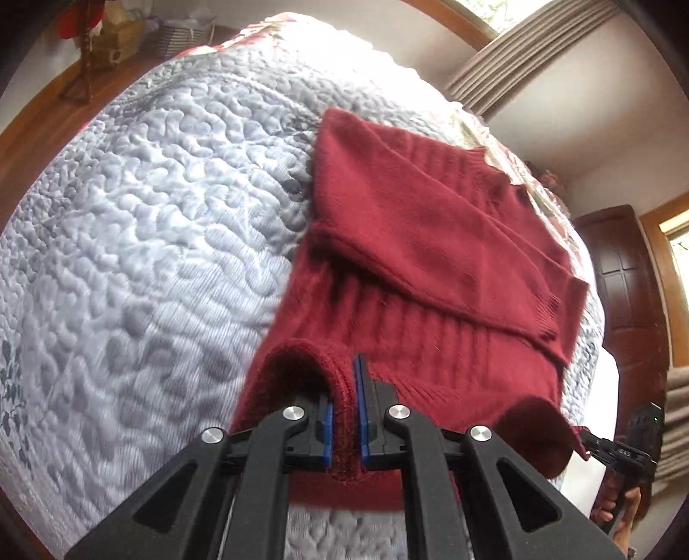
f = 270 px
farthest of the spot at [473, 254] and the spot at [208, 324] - The spot at [473, 254]
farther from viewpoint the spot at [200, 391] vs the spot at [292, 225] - The spot at [292, 225]
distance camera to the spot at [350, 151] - 233 millimeters
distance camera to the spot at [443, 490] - 47 millimeters
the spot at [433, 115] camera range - 794 millimeters
